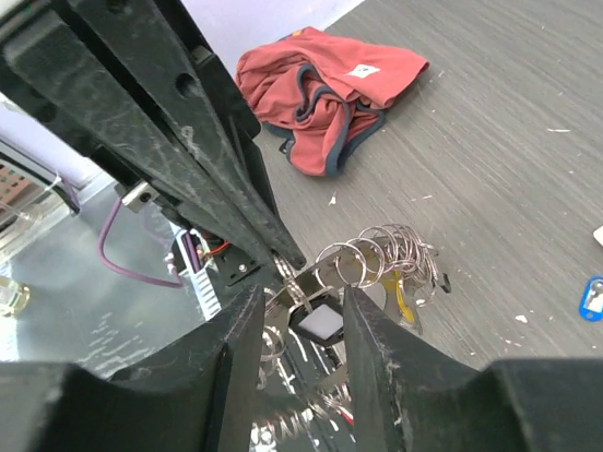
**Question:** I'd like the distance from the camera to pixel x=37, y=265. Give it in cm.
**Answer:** It's roughly 78.9cm from the lens.

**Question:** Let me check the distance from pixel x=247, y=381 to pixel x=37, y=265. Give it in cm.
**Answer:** Looks like 83.1cm.

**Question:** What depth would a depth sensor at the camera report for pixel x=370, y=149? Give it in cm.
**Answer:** I'd estimate 61.5cm.

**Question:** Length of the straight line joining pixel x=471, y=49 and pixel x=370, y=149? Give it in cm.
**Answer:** It's about 20.8cm.

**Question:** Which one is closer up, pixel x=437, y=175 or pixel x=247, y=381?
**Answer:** Pixel x=247, y=381 is nearer the lens.

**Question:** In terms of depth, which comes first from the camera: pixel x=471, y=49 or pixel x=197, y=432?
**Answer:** I'd say pixel x=197, y=432.

